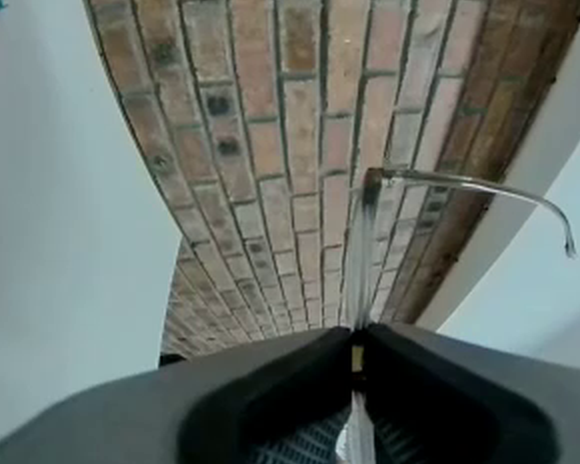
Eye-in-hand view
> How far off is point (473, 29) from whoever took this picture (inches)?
12.2
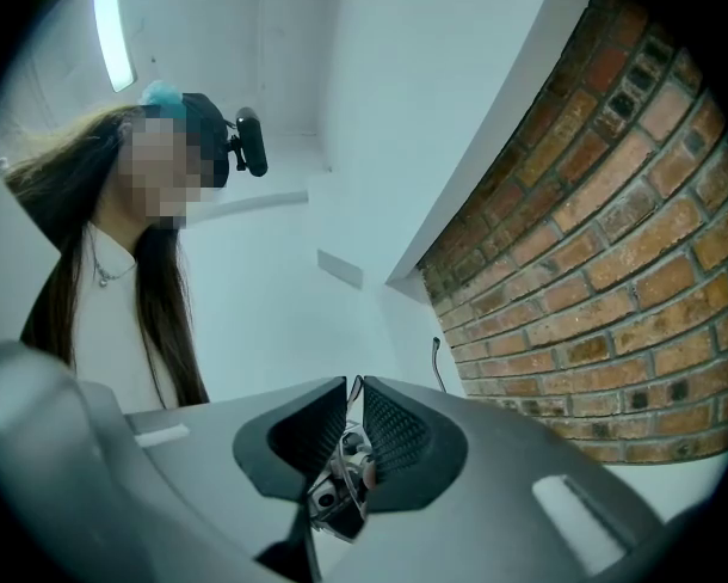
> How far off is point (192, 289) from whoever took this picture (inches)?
24.7
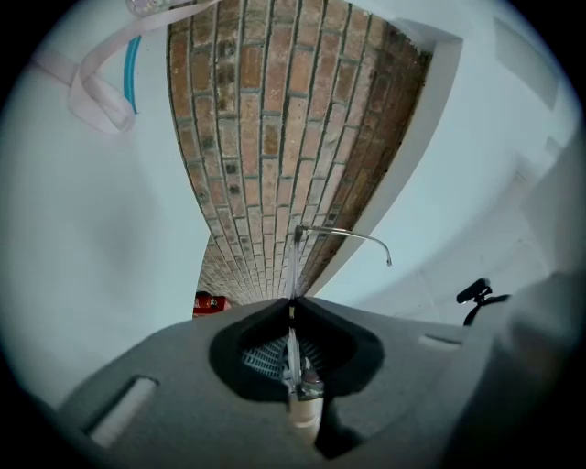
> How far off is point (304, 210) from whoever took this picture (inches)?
22.6
